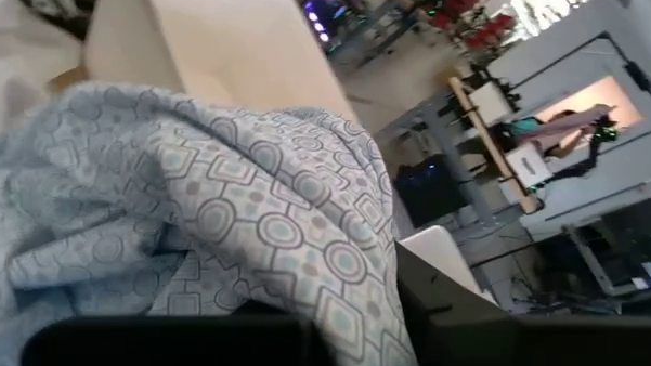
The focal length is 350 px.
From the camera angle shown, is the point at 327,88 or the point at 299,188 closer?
the point at 299,188

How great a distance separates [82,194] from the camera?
0.304 feet

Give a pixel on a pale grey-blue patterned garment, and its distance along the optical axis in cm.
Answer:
(243, 217), 6.7 cm

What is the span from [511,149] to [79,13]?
3131 mm

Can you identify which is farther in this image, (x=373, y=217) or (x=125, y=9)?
(x=125, y=9)

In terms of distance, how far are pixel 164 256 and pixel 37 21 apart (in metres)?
0.590

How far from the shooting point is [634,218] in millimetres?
2617

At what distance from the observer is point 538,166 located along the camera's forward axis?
281.7cm

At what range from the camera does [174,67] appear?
0.341m

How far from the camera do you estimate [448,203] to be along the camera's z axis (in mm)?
3045

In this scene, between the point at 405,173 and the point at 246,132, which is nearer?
the point at 246,132

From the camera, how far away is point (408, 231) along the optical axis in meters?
3.074

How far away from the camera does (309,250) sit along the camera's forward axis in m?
0.065

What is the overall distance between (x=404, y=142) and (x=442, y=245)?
10.844 feet

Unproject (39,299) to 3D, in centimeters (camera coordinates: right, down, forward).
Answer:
(-8.4, 3.4, 9.9)

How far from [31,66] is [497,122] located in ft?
10.455

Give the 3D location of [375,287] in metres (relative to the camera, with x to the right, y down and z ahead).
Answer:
(0.009, 0.020, 0.067)

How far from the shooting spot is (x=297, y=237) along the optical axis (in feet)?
0.218
